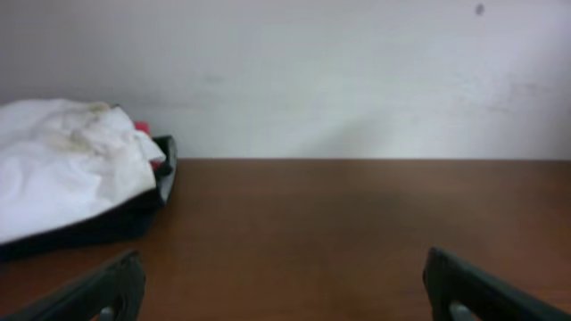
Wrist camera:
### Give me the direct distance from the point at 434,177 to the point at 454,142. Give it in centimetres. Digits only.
17.5

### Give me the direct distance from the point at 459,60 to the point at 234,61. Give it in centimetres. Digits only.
47.9

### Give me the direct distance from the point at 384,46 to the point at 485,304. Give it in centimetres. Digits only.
60.1

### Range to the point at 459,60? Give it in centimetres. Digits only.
62.1

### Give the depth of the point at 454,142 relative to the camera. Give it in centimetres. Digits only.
71.2

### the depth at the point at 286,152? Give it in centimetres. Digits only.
65.6

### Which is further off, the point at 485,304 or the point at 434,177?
point at 434,177

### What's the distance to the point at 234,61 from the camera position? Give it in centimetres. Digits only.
55.4

